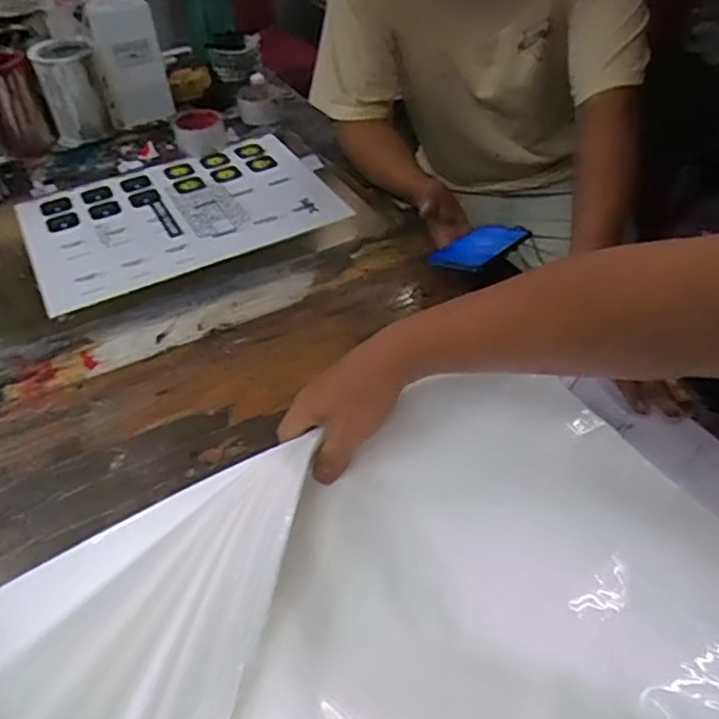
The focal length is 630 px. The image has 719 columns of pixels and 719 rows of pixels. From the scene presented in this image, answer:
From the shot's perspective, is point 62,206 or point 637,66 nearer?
point 637,66

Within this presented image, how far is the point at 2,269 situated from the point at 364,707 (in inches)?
29.84

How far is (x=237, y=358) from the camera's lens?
0.72 m

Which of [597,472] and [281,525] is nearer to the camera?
[281,525]

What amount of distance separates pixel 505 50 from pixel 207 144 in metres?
0.48

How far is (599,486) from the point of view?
47.9cm

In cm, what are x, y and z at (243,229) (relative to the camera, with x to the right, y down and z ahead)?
(-16.2, -18.2, 89.6)

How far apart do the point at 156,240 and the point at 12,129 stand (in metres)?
0.35

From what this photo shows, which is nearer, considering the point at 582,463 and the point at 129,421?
the point at 582,463

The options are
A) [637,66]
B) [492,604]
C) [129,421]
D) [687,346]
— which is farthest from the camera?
[637,66]

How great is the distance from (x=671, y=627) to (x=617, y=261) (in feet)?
0.77

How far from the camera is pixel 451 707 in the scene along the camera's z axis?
37.7cm

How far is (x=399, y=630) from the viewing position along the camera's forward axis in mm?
414

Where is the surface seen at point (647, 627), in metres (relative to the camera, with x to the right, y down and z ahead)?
(0.182, 0.170, 0.396)

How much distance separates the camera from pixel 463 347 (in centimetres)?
40.3

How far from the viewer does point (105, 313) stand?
2.613 feet

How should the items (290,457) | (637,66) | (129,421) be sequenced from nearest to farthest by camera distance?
(290,457) < (129,421) < (637,66)

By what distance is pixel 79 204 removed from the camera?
0.96 meters

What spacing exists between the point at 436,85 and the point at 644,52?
31.2 centimetres

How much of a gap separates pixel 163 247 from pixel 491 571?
2.095 ft

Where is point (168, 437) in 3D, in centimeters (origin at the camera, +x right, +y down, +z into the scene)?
(-19.4, 8.0, 64.6)

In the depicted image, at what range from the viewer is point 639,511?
1.518 ft

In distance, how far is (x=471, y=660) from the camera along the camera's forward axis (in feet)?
1.30
